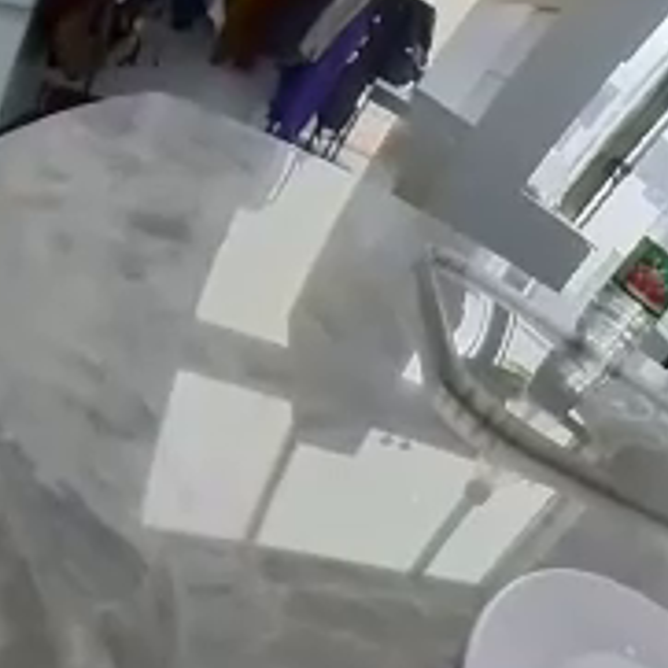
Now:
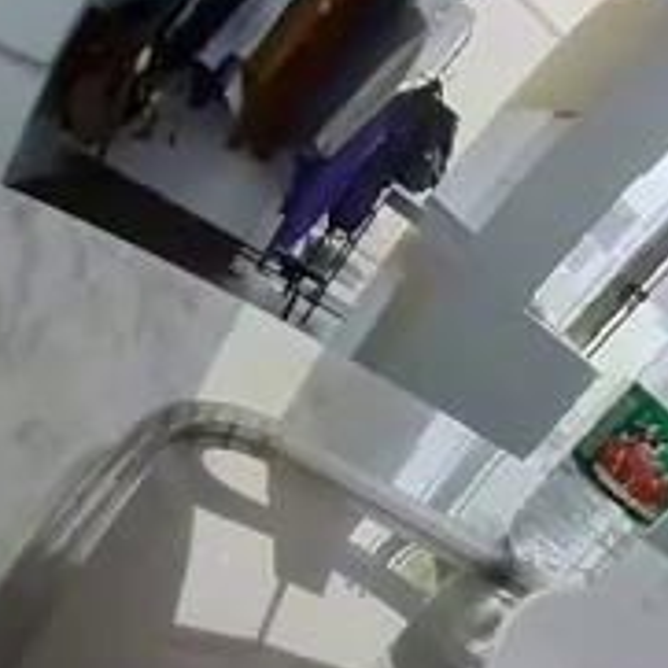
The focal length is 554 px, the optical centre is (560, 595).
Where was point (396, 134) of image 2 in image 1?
[376, 32]
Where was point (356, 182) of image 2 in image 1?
[340, 83]
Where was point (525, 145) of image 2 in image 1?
[510, 40]
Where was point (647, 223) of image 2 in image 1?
[627, 97]
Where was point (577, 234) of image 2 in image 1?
[566, 121]
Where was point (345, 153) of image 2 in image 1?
[328, 56]
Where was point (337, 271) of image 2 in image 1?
hidden
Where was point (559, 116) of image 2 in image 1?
[540, 11]
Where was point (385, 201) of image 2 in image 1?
[369, 97]
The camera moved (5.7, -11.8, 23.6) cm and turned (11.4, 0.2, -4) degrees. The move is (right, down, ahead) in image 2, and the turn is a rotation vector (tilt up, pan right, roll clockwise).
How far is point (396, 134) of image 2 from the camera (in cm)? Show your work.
Match in image 1: (376, 32)
Lens distortion: too large to triangulate
Estimated depth ≈ 183.8 cm
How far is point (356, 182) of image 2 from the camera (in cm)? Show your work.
Match in image 1: (340, 83)
Lens distortion: too large to triangulate
Estimated depth ≈ 189.8 cm
